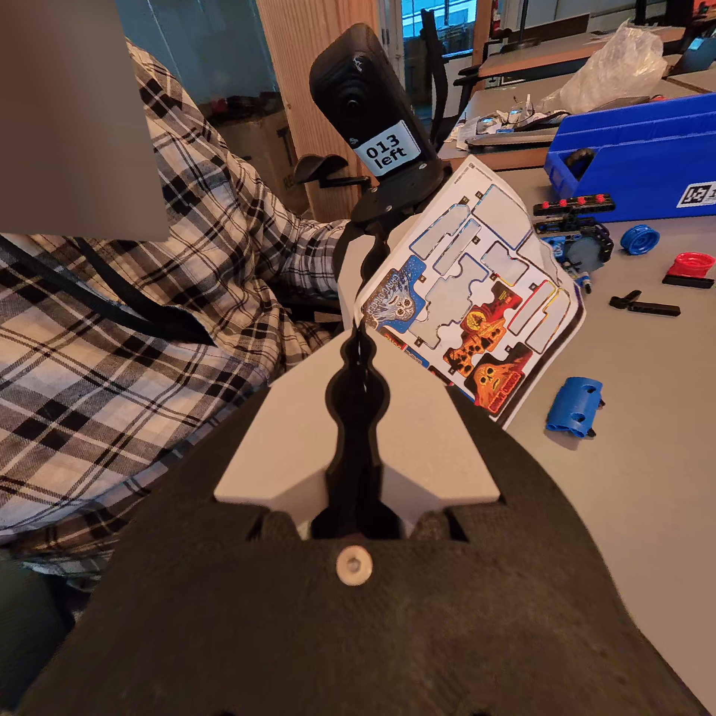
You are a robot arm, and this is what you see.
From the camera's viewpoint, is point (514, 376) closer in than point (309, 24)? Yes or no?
yes
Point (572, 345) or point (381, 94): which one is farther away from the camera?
point (572, 345)
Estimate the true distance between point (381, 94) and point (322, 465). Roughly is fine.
around 0.21 meters
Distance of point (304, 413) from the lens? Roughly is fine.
around 0.08 meters
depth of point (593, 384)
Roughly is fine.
around 0.24 meters
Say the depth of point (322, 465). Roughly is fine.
around 0.07 meters
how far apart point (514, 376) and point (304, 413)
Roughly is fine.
around 0.12 meters
